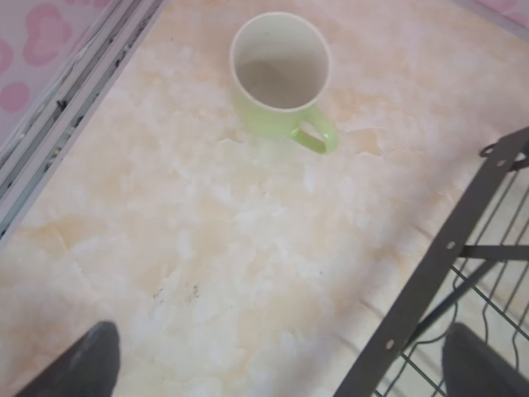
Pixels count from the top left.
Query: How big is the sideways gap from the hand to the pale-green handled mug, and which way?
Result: right by 0.008 metres
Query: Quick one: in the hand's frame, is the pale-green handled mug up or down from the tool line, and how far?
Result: up by 0.019 metres
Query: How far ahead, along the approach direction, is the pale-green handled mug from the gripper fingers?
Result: 0.265 metres
